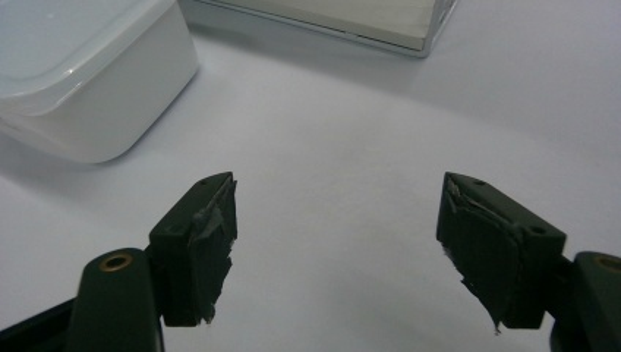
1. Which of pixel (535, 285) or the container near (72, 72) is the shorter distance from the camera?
Pixel (535, 285)
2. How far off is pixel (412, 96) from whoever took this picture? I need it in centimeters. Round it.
21 centimeters
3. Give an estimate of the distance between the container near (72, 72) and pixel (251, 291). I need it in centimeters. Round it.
14 centimeters
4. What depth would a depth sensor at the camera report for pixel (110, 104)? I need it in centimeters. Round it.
18 centimeters
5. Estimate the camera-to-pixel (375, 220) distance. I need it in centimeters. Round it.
17 centimeters
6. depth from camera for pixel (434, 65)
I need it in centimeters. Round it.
23 centimeters
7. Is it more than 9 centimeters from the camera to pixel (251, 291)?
Yep
